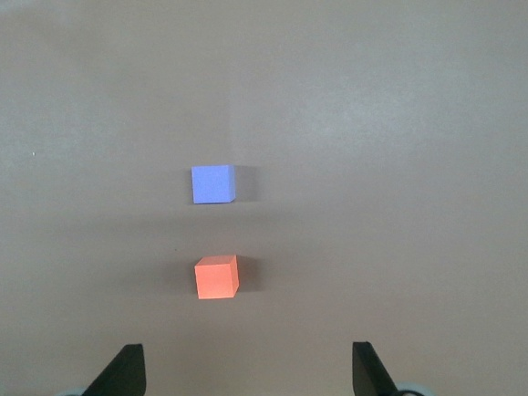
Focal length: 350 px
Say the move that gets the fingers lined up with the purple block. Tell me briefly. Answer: Approximately 0.083 m to the left and 0.072 m up.
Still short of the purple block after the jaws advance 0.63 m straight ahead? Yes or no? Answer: no
